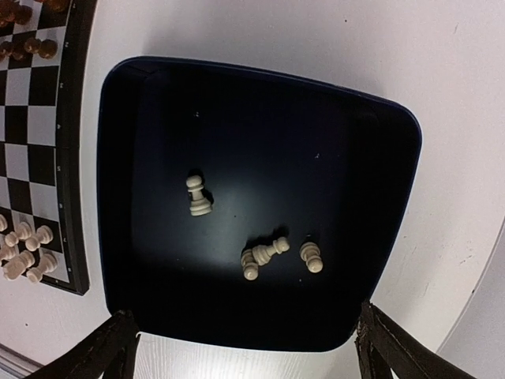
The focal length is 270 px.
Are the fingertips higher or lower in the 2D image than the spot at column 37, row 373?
higher
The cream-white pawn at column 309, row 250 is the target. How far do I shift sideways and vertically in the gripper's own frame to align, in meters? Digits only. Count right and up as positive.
(+0.052, -0.047)
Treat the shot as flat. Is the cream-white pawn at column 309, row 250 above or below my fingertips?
above
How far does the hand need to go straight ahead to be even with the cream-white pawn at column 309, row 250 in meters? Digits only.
0.103
